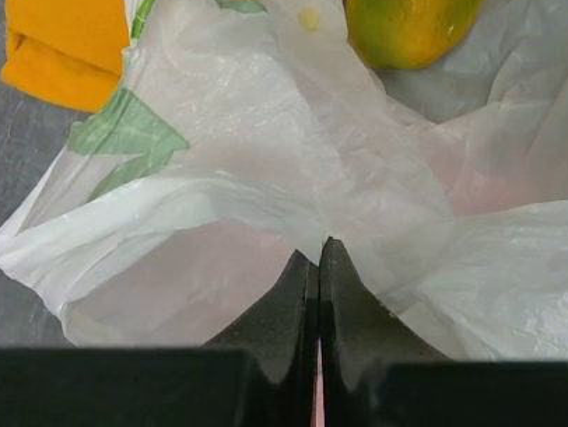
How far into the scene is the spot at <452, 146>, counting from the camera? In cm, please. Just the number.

26.9

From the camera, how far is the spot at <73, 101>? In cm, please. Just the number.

37.4

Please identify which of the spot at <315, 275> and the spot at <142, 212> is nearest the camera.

spot at <315, 275>

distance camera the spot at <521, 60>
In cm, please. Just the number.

27.5

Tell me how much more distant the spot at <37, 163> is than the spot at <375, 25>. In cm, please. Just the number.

14.6

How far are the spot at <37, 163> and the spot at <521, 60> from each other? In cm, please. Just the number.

32.4

